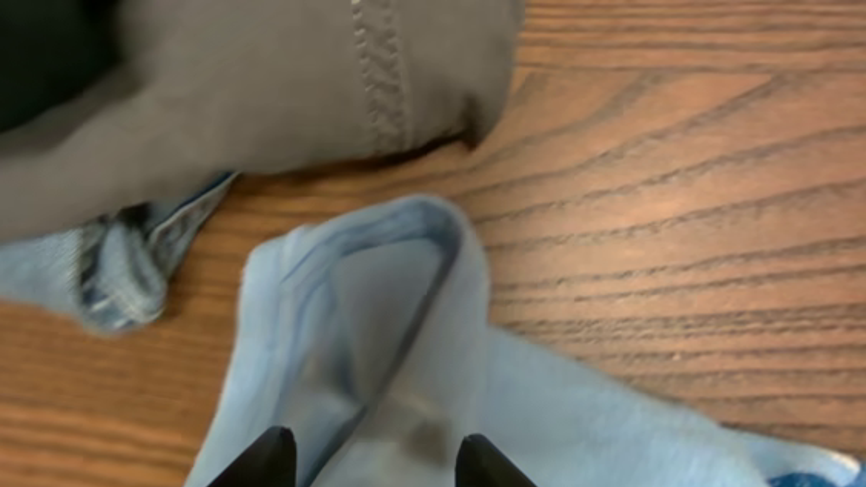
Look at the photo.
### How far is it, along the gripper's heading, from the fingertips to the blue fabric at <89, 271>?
Ignoring sideways offset, the blue fabric at <89, 271> is ahead of the fingertips along the gripper's axis by 0.048 metres.

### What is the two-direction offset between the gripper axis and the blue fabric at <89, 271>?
Centering the claw on the blue fabric at <89, 271> means moving it 0.076 metres left and 0.016 metres up.

